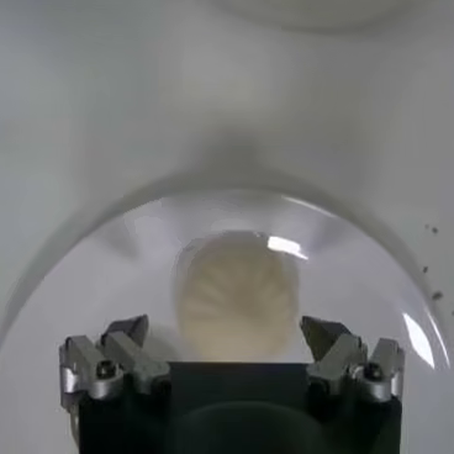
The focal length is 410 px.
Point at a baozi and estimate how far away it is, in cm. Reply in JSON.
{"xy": [237, 295], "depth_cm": 26.7}
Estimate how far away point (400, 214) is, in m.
0.308
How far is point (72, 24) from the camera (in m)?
0.292
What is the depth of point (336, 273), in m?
0.290
